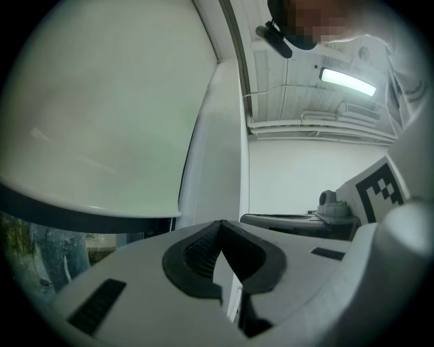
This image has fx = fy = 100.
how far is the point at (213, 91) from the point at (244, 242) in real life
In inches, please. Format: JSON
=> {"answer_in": 29.0}
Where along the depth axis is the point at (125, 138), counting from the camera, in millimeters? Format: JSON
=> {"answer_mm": 164}
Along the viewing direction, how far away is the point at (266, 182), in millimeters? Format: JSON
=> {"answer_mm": 1681}
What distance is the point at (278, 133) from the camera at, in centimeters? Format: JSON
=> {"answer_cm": 173.4}
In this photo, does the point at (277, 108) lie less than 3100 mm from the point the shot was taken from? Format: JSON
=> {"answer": true}
